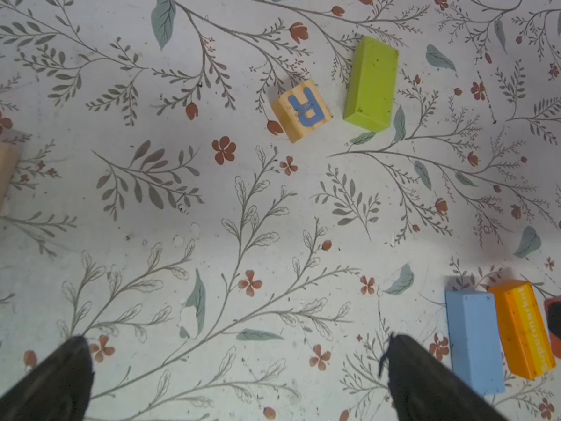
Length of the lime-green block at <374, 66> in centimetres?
6.4 cm end to end.

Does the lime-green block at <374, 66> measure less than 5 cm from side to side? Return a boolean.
True

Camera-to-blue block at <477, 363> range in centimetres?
Approximately 21.0 cm.

